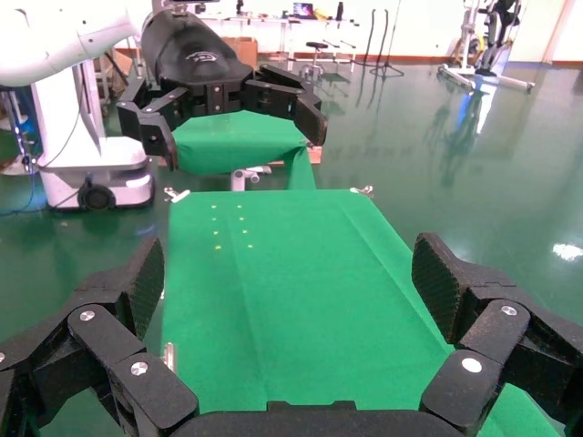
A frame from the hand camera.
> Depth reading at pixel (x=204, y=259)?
0.82 m.
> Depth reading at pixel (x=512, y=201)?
2.11 m.
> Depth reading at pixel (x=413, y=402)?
0.57 m.
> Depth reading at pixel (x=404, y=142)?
2.69 m.
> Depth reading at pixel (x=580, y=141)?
2.82 m.
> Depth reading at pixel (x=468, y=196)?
2.14 m.
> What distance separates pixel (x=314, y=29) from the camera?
4.00 m.
